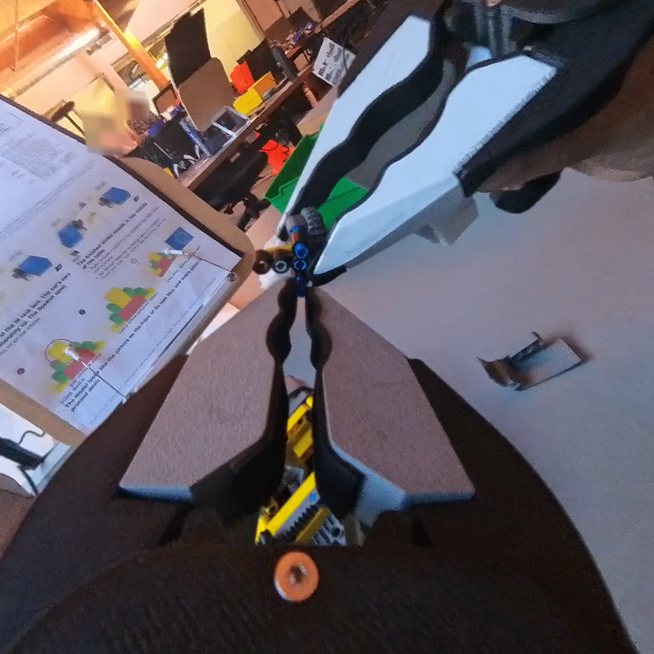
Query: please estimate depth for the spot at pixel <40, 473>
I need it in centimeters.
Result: The estimated depth of the spot at pixel <40, 473> from the camera is 57.9 cm.
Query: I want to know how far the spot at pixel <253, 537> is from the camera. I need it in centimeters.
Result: The spot at pixel <253, 537> sits 21.4 cm from the camera.
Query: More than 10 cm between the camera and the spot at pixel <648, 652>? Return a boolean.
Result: True
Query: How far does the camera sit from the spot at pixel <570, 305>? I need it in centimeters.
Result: In camera coordinates, the spot at pixel <570, 305> has a depth of 27.3 cm.
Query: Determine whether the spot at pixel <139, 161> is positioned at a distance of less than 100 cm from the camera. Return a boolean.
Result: True
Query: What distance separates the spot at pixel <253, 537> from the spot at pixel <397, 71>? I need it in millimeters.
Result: The spot at pixel <397, 71> lies at a distance from the spot at pixel <253, 537> of about 247 mm.
